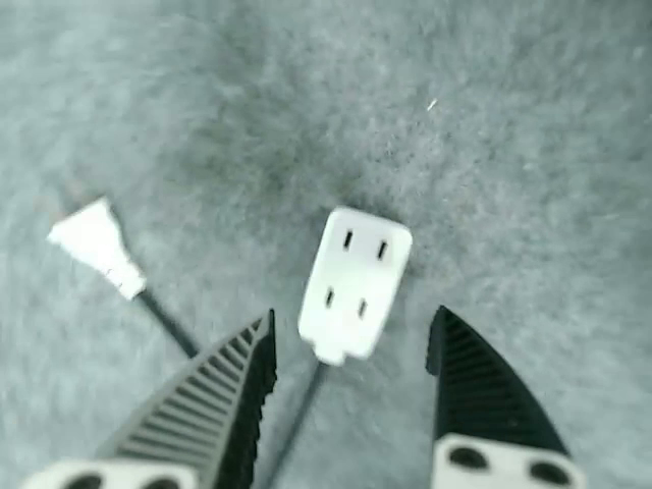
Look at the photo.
From the camera, how far is the white outlet socket at pixel x=357, y=278? A rough figure will do. 16 cm.
What is the distance between the camera and the white two-prong plug at pixel x=97, y=246? A rough figure will do. 19 cm.
camera to the spot at pixel x=35, y=281 distance pls
A rough figure will do. 20 cm.
How far apart are the white two-prong plug at pixel x=97, y=246 and the white outlet socket at pixel x=357, y=278 in real space, point to point? A rough figure will do. 11 cm.
